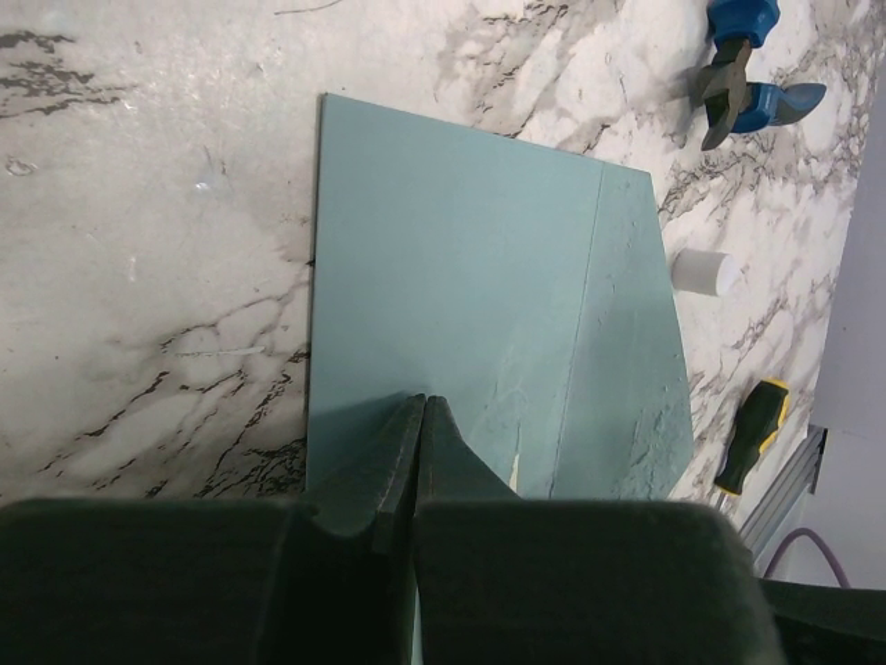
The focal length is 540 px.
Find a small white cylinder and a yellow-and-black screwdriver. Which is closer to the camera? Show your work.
Small white cylinder: pixel (709, 273), depth ≈ 24.1 cm
Yellow-and-black screwdriver: pixel (762, 416), depth ≈ 36.5 cm
Comparison: 24.1 < 36.5
Closer: small white cylinder
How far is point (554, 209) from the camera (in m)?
0.17
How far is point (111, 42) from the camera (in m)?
0.09
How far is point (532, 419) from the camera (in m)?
0.19
